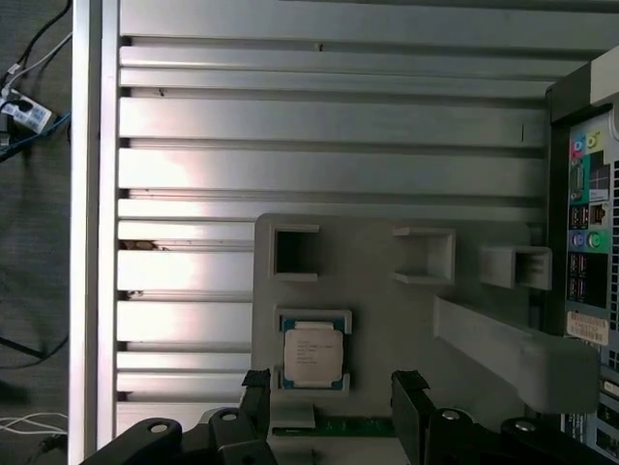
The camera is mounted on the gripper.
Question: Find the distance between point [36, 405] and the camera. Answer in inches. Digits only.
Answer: 43.3

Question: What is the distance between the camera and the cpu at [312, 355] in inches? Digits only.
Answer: 11.0

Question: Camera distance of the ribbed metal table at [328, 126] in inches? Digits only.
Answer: 11.8

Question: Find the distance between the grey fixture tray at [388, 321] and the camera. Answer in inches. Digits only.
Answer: 11.7

